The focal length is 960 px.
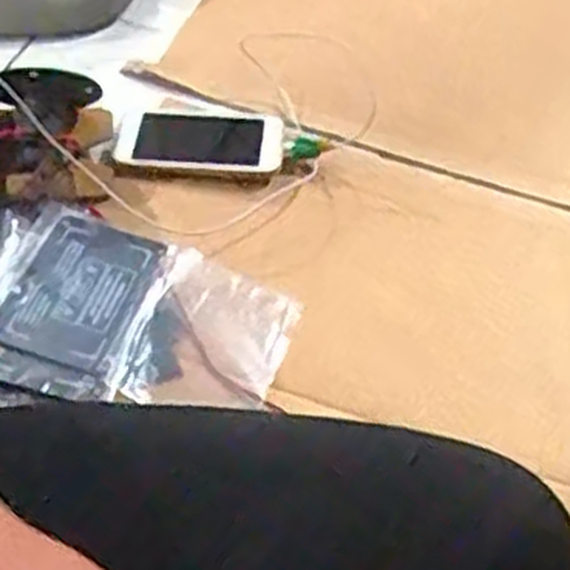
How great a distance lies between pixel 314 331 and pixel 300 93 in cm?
26.6

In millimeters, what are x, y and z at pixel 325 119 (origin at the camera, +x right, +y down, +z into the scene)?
(40, -165, 954)

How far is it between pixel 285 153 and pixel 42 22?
12.33 inches

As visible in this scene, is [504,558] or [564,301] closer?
[504,558]

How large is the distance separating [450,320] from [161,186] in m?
0.288

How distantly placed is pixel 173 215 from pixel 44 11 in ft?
1.005

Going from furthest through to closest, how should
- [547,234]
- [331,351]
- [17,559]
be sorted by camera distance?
[547,234], [331,351], [17,559]

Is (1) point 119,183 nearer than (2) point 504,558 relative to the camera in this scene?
No

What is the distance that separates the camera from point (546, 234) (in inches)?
35.59

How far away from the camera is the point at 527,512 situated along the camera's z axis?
0.482m

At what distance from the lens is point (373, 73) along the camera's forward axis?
99.9 cm

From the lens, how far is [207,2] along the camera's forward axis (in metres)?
1.025

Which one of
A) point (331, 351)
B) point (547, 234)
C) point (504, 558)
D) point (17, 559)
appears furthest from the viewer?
point (547, 234)

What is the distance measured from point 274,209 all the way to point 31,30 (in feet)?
1.146

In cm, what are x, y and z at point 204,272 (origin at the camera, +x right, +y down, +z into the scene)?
(-6.8, -1.1, 81.4)

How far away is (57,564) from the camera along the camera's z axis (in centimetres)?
28.8

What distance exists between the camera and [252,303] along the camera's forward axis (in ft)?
2.610

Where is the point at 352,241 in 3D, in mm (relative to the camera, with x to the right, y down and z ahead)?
(62, -40, 879)

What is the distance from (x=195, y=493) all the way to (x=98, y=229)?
374mm

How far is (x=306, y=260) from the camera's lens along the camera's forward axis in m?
0.868

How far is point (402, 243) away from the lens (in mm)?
884

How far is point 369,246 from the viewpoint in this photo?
0.879 metres

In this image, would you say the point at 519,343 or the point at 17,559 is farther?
the point at 519,343
